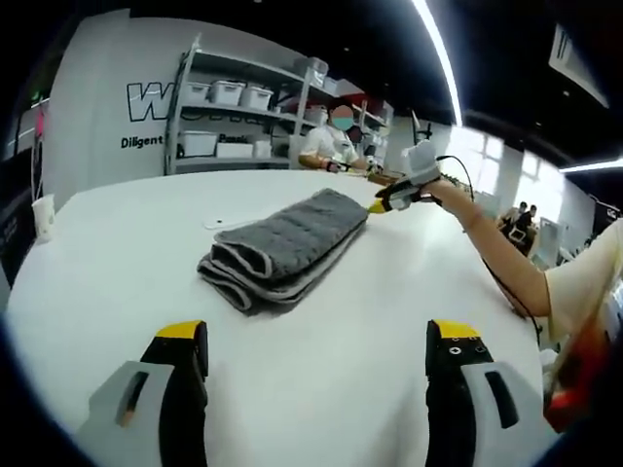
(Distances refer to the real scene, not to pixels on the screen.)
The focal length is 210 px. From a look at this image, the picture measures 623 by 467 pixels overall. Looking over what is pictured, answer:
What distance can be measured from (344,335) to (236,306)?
0.108 meters

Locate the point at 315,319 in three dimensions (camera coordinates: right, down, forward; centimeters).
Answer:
(0.0, 8.5, 19.1)

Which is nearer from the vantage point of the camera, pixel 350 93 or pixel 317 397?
pixel 317 397

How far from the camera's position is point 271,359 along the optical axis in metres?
0.140

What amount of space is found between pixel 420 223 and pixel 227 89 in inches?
79.73

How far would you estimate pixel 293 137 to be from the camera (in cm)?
171.3

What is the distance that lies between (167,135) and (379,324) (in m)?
2.598

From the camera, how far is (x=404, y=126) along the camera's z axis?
4.986 m

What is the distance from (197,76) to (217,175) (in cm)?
204.6

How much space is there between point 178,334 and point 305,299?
0.149 metres

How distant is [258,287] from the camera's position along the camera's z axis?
18.1 centimetres

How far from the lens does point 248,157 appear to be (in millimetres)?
2314

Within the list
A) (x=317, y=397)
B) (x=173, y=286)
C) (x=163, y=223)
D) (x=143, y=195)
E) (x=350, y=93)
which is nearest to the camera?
(x=317, y=397)

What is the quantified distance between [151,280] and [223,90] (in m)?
2.066

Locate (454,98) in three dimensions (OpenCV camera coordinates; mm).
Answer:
(2665, -2592, 2641)

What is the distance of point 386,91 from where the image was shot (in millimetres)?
3881

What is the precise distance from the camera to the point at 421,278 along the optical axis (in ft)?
0.959

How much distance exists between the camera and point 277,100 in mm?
2615

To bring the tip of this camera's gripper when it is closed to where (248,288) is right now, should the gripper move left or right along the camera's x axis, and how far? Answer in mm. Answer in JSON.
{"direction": "left", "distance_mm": 61}

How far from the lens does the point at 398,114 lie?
498.3cm

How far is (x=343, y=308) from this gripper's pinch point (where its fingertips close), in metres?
0.098

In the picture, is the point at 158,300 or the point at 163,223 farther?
the point at 163,223

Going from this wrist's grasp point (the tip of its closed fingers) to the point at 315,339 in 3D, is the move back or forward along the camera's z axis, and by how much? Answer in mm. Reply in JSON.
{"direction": "forward", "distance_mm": 44}

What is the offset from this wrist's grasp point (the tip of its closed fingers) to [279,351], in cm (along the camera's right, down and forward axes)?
(-2.7, 4.7, 2.4)

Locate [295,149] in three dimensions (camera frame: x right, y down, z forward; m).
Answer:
(-0.180, -0.755, 1.739)

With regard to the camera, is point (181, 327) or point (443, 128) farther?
point (443, 128)

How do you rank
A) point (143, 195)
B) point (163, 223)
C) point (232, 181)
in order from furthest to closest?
point (232, 181), point (143, 195), point (163, 223)
